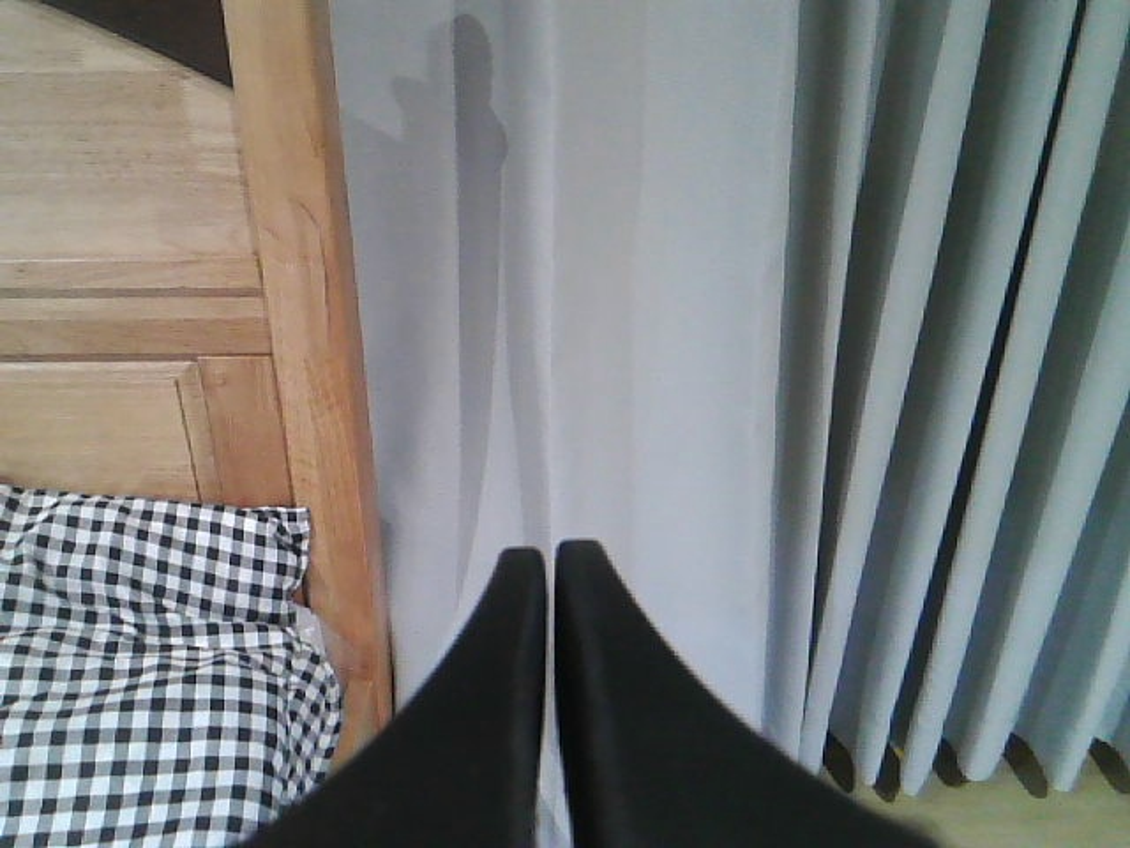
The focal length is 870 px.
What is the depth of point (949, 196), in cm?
92.7
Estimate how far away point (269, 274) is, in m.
0.70
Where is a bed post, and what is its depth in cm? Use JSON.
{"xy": [276, 36], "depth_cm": 63.1}
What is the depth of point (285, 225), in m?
0.68
